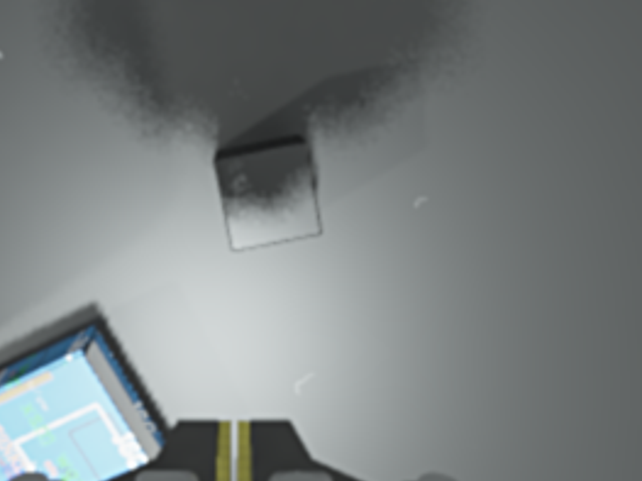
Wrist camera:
distance pixel (157, 250) and the cube near (267, 191)
4.0 centimeters.
Estimate how far from the lens the cube near (267, 191) is.
14.8 centimeters.
depth of pixel (352, 106)
16.7 centimeters.
how far away is pixel (382, 3) from the camera in this shot
16.2 centimeters.
